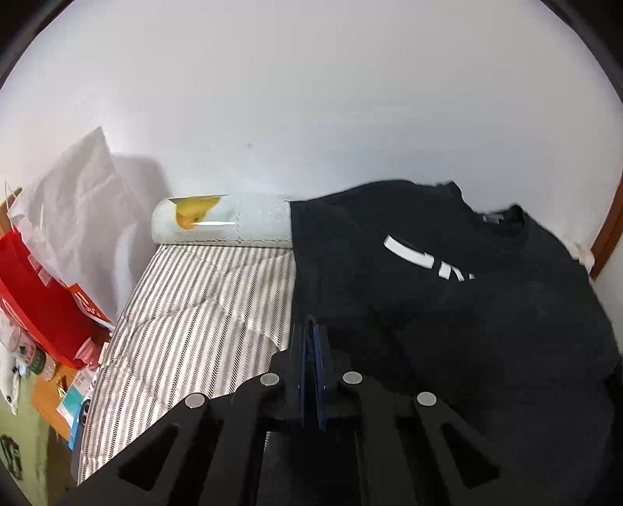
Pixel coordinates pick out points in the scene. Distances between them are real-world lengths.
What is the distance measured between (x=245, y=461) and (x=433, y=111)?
313 millimetres

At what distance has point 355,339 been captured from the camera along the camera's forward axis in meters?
0.147

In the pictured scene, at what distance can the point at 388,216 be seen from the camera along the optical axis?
22.5 cm

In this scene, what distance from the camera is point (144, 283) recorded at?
0.208 meters

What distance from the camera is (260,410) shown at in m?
0.062

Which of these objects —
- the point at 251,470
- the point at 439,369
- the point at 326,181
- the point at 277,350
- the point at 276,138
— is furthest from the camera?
the point at 326,181

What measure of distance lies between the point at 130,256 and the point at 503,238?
0.476 m

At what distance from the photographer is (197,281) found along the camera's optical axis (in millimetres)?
214

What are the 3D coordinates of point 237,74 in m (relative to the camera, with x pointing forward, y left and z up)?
(0.180, 0.072, 0.198)

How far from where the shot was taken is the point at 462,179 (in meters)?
0.253

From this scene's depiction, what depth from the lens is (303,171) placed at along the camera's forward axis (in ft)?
0.853

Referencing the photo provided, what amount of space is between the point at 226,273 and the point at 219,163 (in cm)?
13.4

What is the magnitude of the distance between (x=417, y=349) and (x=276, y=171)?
0.230 m

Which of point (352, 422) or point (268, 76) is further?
point (268, 76)

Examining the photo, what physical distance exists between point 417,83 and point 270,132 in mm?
172

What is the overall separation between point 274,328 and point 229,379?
5.4 centimetres

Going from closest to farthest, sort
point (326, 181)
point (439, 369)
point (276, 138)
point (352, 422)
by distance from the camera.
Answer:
point (352, 422)
point (439, 369)
point (276, 138)
point (326, 181)

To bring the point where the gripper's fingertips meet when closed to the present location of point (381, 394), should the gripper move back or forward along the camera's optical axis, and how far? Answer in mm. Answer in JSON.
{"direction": "back", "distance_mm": 66}

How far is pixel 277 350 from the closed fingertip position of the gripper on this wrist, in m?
0.055

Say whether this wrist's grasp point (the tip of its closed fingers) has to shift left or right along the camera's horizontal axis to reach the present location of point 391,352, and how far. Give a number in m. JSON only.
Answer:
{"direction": "right", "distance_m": 0.055}

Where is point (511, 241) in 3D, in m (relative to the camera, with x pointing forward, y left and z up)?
(0.231, -0.267, 0.035)

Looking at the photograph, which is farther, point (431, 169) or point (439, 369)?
point (431, 169)

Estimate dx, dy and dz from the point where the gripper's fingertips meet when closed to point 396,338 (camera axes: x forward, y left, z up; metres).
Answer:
(0.020, -0.060, -0.013)

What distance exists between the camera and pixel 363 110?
0.209m

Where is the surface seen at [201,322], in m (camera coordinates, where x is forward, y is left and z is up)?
(0.184, 0.089, -0.046)

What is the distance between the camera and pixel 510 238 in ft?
0.766

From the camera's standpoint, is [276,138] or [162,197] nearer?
[276,138]
